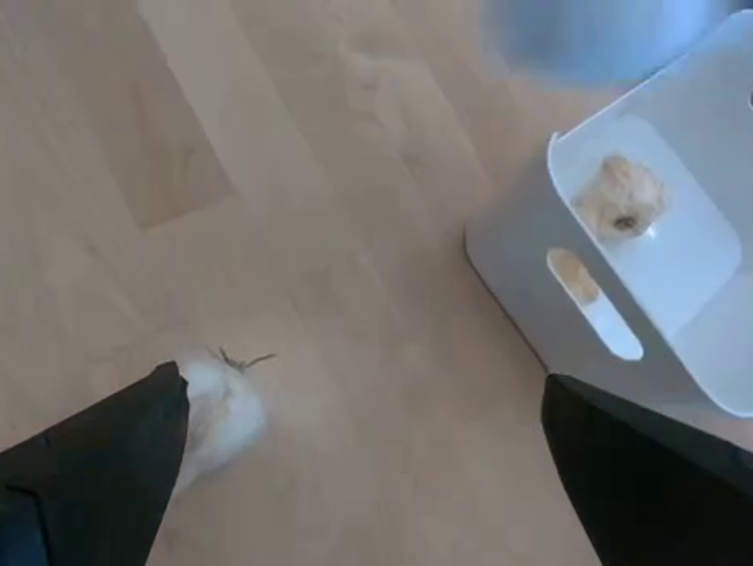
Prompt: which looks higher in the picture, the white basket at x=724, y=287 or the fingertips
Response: The white basket at x=724, y=287 is higher in the picture.

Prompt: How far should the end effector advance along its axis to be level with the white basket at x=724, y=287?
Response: Still 20.9 centimeters.

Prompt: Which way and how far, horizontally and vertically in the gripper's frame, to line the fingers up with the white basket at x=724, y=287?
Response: It's 23.3 centimeters to the right and 5.0 centimeters down in the gripper's frame.

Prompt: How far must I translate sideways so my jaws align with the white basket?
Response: 23.3 centimeters to the right.

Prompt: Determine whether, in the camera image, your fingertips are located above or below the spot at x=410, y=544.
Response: The fingertips appear above the spot at x=410, y=544 in the camera image.

